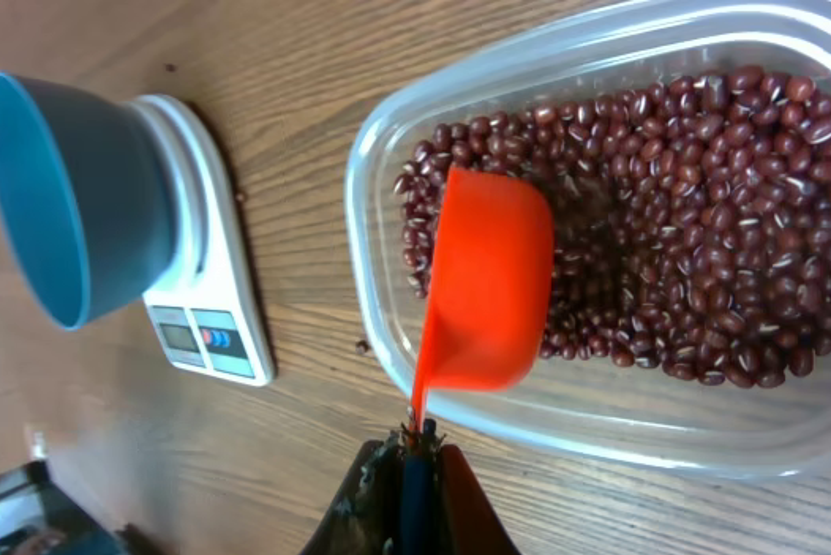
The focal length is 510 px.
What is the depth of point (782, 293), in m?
0.142
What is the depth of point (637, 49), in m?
0.126
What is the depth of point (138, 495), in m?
0.675
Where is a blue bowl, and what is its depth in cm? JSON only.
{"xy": [81, 200], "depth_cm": 28.0}
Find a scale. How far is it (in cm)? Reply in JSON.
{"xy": [201, 294], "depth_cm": 38.2}
